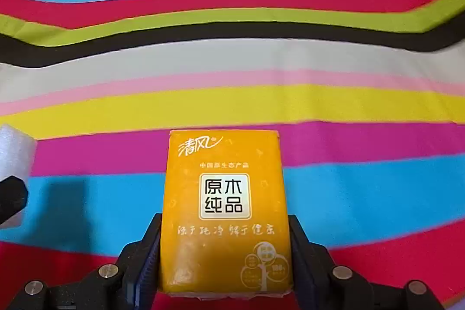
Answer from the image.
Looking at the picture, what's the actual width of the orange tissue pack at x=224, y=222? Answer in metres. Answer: 0.047
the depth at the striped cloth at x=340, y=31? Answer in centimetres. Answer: 29.5
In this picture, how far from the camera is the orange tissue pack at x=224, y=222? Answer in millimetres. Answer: 94
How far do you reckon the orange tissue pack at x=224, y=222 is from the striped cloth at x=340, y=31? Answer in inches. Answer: 12.1
